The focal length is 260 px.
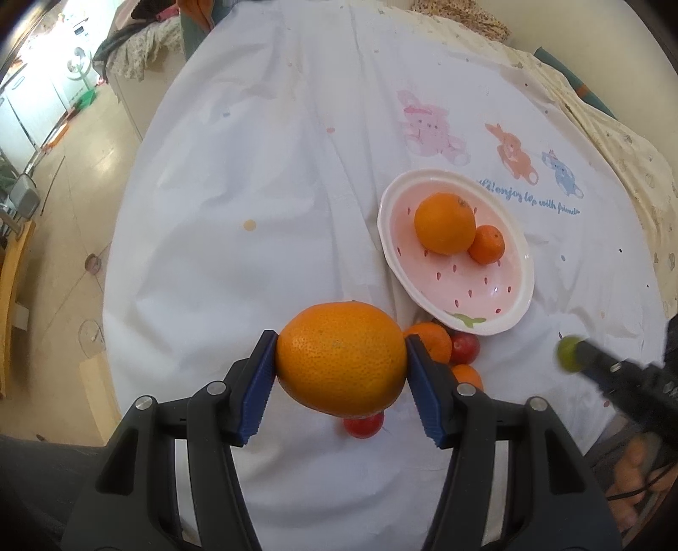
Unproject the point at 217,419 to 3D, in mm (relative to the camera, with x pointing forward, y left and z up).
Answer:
(61, 35, -43)

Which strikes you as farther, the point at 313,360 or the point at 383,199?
the point at 383,199

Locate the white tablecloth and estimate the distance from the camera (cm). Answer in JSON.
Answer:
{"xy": [263, 178], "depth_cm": 22.5}

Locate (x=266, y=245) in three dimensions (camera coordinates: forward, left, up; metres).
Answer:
(0.200, 0.058, 0.021)

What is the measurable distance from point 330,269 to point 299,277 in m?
0.027

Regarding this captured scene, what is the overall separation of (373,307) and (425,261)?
0.520 ft

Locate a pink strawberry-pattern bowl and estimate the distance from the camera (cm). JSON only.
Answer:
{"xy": [500, 293], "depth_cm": 24.9}

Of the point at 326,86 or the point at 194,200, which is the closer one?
the point at 194,200

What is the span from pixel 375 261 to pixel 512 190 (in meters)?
0.265

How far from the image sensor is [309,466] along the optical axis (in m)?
0.146

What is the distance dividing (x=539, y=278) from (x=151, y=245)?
1.401 feet

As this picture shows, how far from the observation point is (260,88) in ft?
0.922

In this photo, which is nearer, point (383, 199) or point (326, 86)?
point (383, 199)

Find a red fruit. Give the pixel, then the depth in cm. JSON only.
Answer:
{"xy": [465, 348], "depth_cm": 19.5}

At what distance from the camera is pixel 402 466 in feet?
0.518

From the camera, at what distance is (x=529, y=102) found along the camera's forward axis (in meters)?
0.483

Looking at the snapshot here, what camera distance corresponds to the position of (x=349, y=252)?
0.738 feet

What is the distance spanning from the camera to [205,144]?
0.749 feet

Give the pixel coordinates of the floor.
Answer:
(76, 237)

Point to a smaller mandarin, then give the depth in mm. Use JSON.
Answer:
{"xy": [487, 245], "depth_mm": 240}

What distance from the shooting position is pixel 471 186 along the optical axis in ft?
0.932

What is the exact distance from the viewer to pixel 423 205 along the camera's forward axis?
0.235 meters
